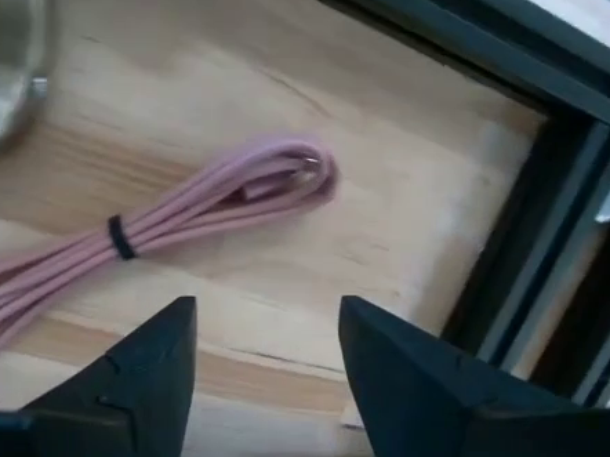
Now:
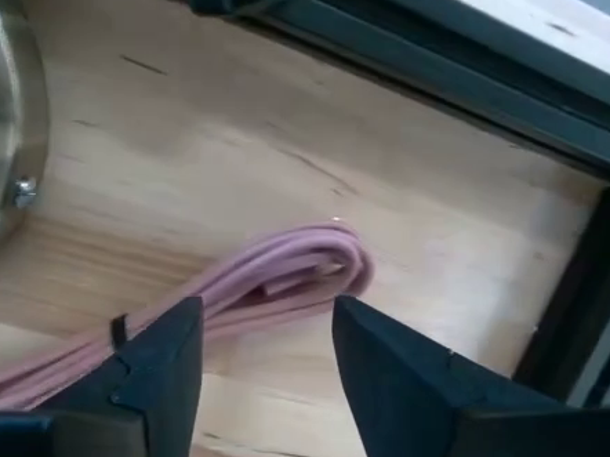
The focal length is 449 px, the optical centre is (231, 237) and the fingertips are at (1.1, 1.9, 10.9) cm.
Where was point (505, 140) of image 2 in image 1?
[459, 73]
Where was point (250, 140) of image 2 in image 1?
[235, 61]
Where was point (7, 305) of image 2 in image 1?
[11, 204]
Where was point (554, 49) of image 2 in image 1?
out of view
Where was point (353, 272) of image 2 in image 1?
[322, 178]
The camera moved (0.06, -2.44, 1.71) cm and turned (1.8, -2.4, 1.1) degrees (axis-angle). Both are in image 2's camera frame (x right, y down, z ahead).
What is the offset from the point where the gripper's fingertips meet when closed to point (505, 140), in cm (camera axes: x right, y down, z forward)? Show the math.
Same point in image 1: (459, 73)
Lens distortion: small
Without the rotation = (459, 73) rotated by (-1.8, 2.4, -1.1) degrees = (477, 81)
Disparity in y = 81 - 140 = -59 px
Pixels from centre = 81 - 237 = -156 px
Depth = (focal length * move down - pixels from centre * move ahead) / disparity = (449 * (-2.44) - (-156) * 1.71) / (-59) = (-1095.56 - (-266.76)) / (-59) = -828.8 / (-59) = 14.0 cm
Right of the camera = (x - centre x) * depth / focal length = (505 - 231) * 14.0 / 449 = 8.5 cm
Down from the camera = (y - centre y) * depth / focal length = (140 - 237) * 14.0 / 449 = -3.0 cm
From the fingertips = (right, down, depth) - fingertips = (8.5, -3.0, 14.0) - (1.1, 1.9, 10.9) = (7.4, -4.9, 3.1) cm
Between the fingers? no
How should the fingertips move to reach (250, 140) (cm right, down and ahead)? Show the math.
Same point in image 1: (235, 61)
Lens distortion: small
Without the rotation = (235, 61) rotated by (-1.8, 2.4, -1.1) degrees = (250, 77)
Disparity in y = 77 - 140 = -63 px
Pixels from centre = 77 - 237 = -160 px
Depth = (focal length * move down - pixels from centre * move ahead) / disparity = (449 * (-2.44) - (-160) * 1.71) / (-63) = (-1095.56 - (-273.6)) / (-63) = -821.96 / (-63) = 13.0 cm
Right of the camera = (x - centre x) * depth / focal length = (250 - 231) * 13.0 / 449 = 0.6 cm
Down from the camera = (y - centre y) * depth / focal length = (140 - 237) * 13.0 / 449 = -2.8 cm
From the fingertips = (right, down, depth) - fingertips = (0.6, -2.8, 13.0) - (1.1, 1.9, 10.9) = (-0.5, -4.7, 2.1) cm
Between the fingers? no
